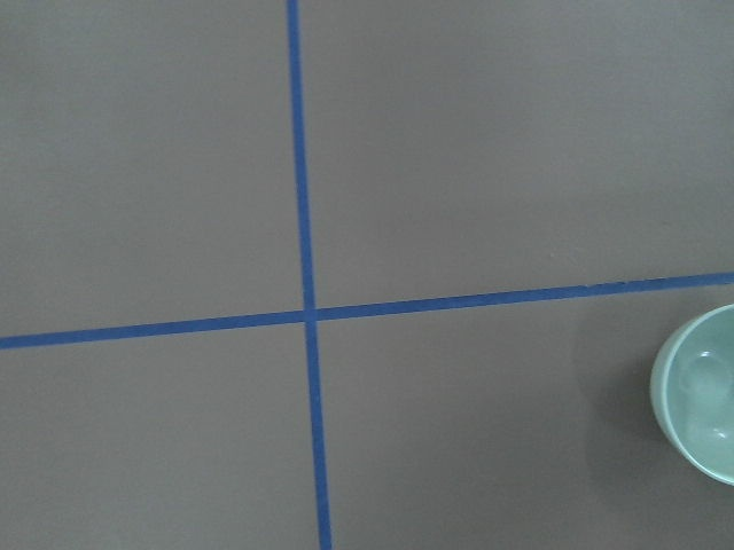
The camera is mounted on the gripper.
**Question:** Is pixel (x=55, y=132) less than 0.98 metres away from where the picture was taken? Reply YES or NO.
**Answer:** YES.

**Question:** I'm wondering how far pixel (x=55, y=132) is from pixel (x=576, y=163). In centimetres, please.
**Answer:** 44.8 centimetres.

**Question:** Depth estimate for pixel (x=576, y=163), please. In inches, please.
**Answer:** 18.0 inches.

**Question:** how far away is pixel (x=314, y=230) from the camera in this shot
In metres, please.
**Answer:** 0.452 metres.

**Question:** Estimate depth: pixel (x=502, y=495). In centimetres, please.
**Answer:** 43.6 centimetres.

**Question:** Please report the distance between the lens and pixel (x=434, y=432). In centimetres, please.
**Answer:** 44.0 centimetres.

